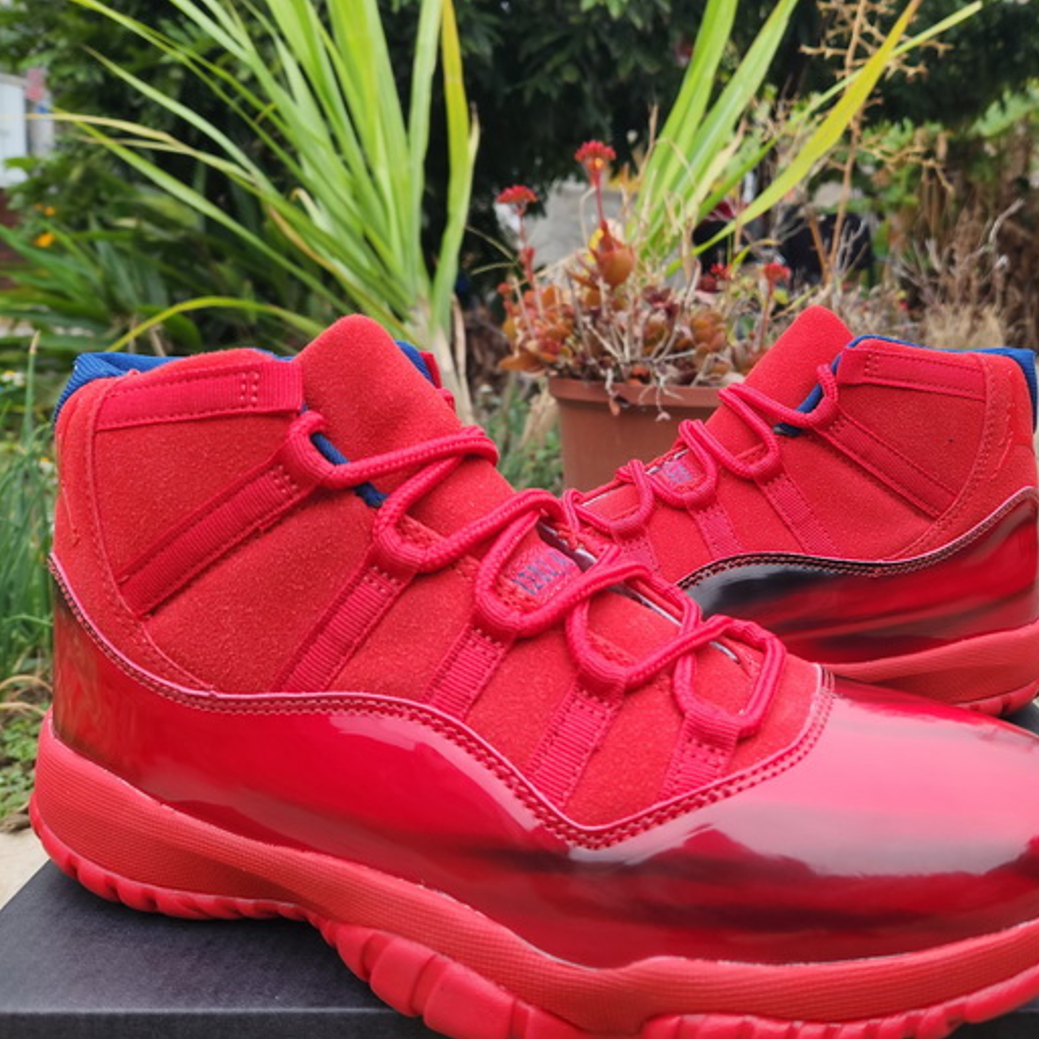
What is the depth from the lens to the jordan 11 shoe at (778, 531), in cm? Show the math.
Edges: (563, 496), (1038, 496)
Actual size parallel to the image plane ≈ 20.9 cm
Size in pixels = 1038 - 563 = 475 px
Focal length ≈ 1050 px
Distance = focal length × actual size / size in pixels = 1050 × 20.9 / 475 = 46.2 cm
